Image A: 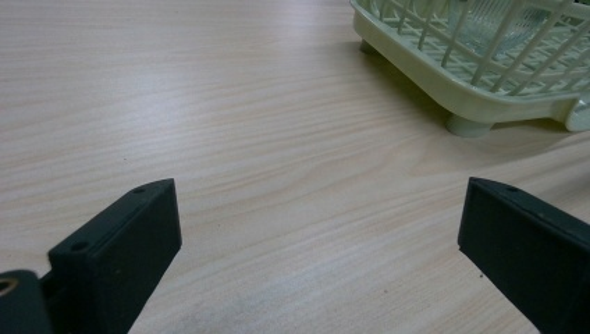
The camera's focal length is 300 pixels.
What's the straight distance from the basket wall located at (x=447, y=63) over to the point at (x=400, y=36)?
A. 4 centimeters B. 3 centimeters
A.
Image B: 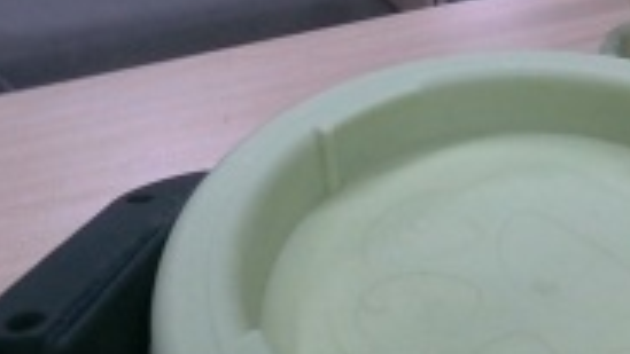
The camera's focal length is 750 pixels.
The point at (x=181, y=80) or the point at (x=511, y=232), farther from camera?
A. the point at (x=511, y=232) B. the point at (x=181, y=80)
B.
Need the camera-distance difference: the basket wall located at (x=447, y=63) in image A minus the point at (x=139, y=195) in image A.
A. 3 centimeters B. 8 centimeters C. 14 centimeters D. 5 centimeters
C.
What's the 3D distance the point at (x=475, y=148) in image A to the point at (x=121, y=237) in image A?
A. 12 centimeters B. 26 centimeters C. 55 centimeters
B.
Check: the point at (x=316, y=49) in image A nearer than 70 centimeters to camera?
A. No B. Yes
B.
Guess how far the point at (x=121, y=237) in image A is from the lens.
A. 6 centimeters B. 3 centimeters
A.
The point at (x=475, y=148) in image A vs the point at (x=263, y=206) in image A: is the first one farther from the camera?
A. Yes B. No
A.
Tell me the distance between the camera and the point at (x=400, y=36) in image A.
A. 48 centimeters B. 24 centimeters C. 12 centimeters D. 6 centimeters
B.
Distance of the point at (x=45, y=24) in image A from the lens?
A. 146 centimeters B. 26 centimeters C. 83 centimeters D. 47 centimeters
B.
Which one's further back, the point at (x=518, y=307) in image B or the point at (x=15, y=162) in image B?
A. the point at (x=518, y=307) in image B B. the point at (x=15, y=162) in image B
B.
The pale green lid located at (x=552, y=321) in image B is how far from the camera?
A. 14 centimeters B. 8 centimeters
B.
